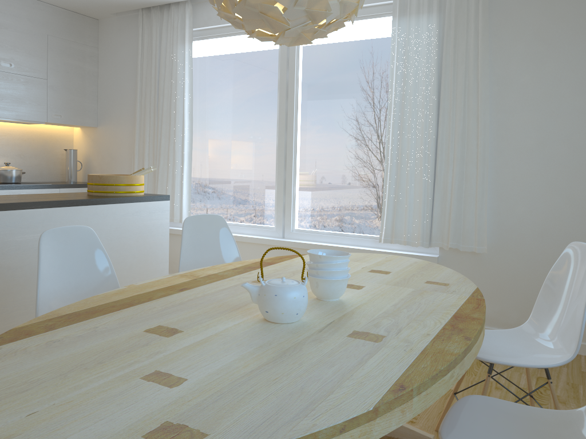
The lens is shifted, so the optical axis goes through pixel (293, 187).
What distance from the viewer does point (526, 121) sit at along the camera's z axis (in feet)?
11.3

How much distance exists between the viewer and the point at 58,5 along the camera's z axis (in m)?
4.98

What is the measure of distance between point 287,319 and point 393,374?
403 millimetres

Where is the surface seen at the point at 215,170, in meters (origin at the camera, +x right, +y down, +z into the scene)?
(-0.74, -0.16, 4.84)

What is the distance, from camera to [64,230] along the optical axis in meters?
2.10

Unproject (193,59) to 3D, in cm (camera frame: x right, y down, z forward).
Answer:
(-97, -125, 494)

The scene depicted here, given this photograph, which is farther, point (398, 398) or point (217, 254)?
point (217, 254)

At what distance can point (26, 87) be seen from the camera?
4.76 metres

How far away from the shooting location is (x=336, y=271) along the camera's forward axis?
5.45 ft

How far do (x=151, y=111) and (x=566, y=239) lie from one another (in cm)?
376

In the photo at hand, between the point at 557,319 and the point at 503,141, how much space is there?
171cm

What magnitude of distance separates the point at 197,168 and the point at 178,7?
1542mm

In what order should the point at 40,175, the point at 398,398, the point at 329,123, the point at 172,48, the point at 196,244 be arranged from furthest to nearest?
the point at 40,175
the point at 172,48
the point at 329,123
the point at 196,244
the point at 398,398

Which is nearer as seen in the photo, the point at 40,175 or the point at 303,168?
the point at 303,168

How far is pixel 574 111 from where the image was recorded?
10.8 feet

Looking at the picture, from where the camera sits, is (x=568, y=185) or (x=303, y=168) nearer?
(x=568, y=185)

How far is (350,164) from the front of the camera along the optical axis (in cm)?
416

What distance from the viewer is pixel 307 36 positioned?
1.70 m

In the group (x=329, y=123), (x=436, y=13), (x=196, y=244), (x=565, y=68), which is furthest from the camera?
(x=329, y=123)

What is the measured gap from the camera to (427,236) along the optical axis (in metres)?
3.64

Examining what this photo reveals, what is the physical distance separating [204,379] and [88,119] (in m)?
4.90

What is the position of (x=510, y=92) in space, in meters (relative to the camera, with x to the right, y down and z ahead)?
(1.49, -0.65, 3.48)

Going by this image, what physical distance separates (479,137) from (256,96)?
2013 millimetres
